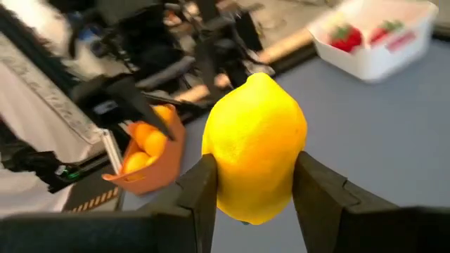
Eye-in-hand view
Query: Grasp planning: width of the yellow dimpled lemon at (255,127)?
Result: Just about 4.2 cm.
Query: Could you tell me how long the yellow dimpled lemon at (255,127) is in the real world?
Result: Roughly 6.5 cm at its longest.
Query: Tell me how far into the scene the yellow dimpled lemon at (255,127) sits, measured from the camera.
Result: 9.0 cm.
